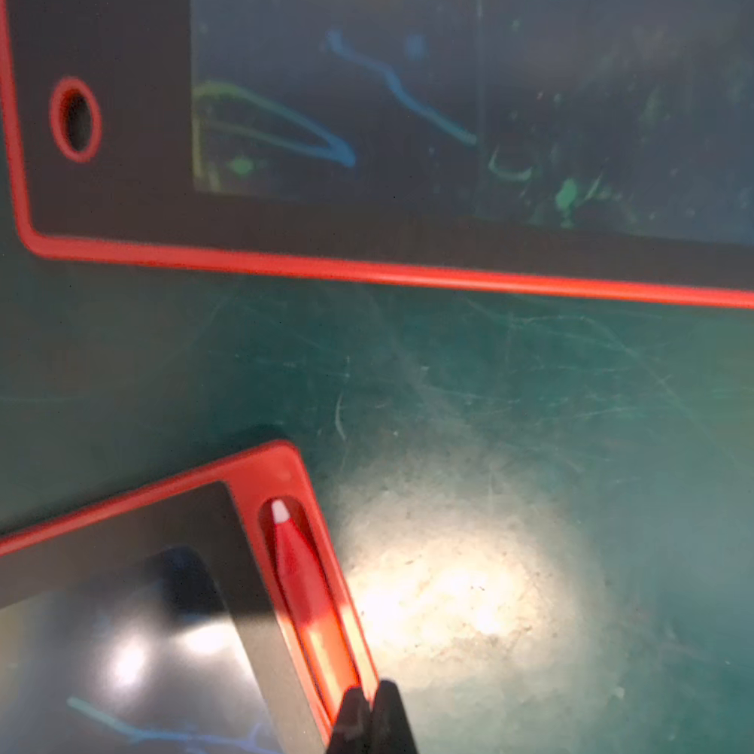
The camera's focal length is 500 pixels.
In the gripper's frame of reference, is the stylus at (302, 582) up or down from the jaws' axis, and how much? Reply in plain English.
Go 0.3 inches up.

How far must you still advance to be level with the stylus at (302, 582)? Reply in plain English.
0.7 inches in the pointing direction.

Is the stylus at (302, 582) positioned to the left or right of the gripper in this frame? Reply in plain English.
That's left.

